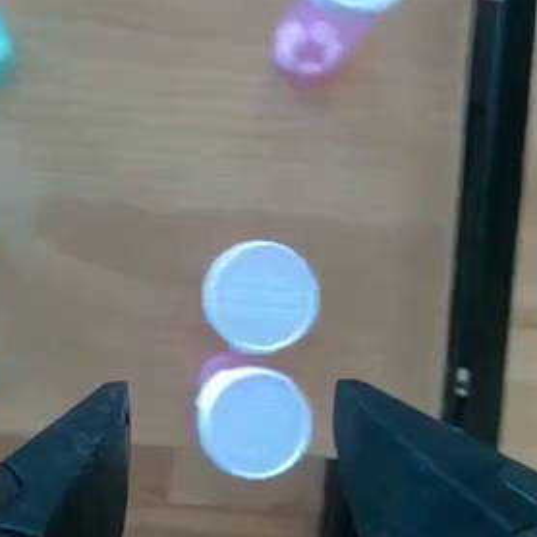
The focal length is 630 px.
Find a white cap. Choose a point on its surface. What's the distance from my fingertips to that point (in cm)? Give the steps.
Where the fingertips would meet: pixel (243, 405), depth ~ 10.9 cm
White cap: pixel (254, 410), depth ~ 14.7 cm
Ahead = object depth - fingertip depth = 14.7 - 10.9 = 3.8 cm
Right of the fingertips ~ 0.6 cm
Down from the fingertips ~ 0.8 cm
Distance = sqrt(ahead**2 + right**2 + down**2) = sqrt(3.8**2 + 0.6**2 + 0.8**2) = 3.9 cm
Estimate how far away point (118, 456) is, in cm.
8.8
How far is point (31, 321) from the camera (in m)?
0.210
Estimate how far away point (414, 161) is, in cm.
21.2
